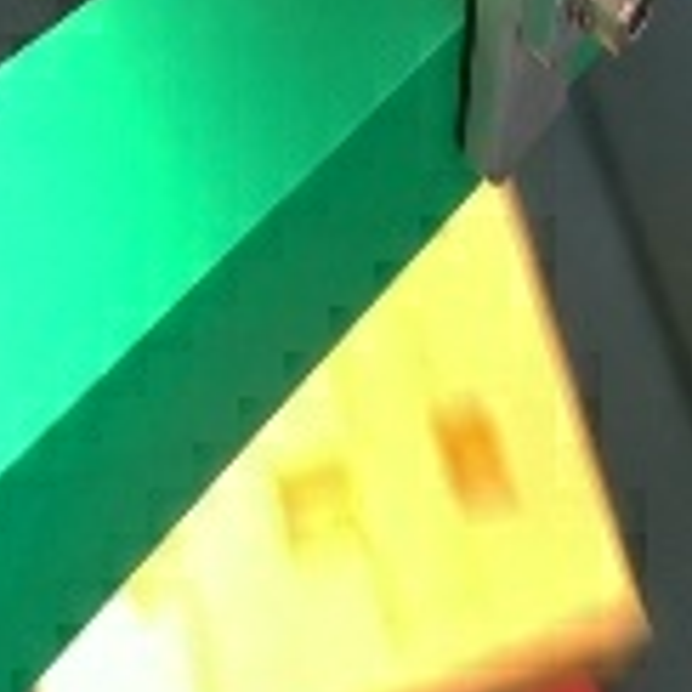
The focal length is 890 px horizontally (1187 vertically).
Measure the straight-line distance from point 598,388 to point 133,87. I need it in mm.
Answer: 365
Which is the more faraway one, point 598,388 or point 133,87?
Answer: point 598,388
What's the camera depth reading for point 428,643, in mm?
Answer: 354
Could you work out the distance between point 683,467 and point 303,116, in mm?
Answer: 361
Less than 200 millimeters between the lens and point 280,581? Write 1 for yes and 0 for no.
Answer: 0
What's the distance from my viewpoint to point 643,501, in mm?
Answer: 425
